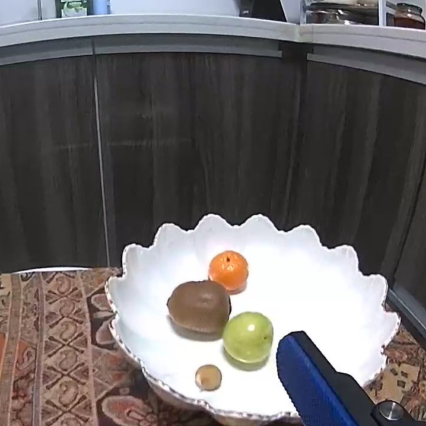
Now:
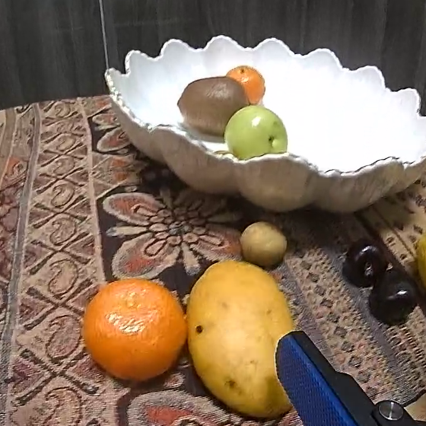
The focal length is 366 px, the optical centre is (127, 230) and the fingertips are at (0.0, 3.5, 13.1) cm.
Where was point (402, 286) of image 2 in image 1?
out of view
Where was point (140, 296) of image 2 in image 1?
out of view
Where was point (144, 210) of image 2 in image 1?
[135, 414]
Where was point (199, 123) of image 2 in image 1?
[185, 325]
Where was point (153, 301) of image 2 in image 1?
out of view
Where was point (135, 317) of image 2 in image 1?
out of view
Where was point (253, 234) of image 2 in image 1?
out of view
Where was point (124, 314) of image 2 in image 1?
out of view
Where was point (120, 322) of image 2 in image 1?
out of view
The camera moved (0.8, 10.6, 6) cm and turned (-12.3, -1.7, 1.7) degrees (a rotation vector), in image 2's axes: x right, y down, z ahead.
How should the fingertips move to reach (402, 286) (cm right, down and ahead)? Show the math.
Same point in image 1: out of view, so can't triangulate
Estimated depth ~ 15.2 cm
Right of the camera ~ 14.6 cm
Down from the camera ~ 3.0 cm
Offset = (right, down, depth) - fingertips = (14.6, 3.0, 15.2) - (0.0, 3.5, 13.1) = (14.6, -0.5, 2.1) cm
Would closing now pinch that exact spot? no
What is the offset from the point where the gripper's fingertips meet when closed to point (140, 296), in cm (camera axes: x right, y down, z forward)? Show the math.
Same point in image 1: out of view, so can't triangulate
Estimated depth ~ 15.2 cm
Right of the camera = (x - centre x) * depth / focal length = (140 - 127) * 15.2 / 366 = 0.5 cm
Down from the camera = (y - centre y) * depth / focal length = (296 - 230) * 15.2 / 366 = 2.7 cm
Offset = (right, down, depth) - fingertips = (0.5, 2.7, 15.2) - (0.0, 3.5, 13.1) = (0.5, -0.8, 2.1) cm
Would closing now pinch that exact spot? no
